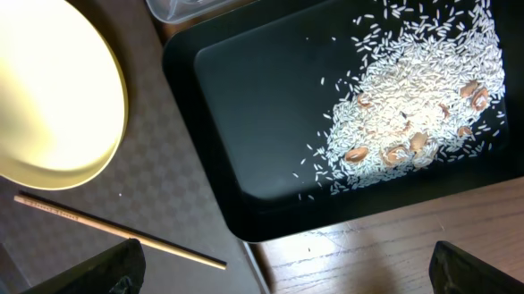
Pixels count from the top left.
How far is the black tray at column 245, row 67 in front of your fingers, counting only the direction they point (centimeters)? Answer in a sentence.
To be level with the black tray at column 245, row 67, the gripper must still advance 19.6 centimeters.
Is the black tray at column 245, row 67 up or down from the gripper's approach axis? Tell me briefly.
Go up.
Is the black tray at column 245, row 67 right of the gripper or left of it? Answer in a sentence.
To reach the black tray at column 245, row 67, the hand has to go left.
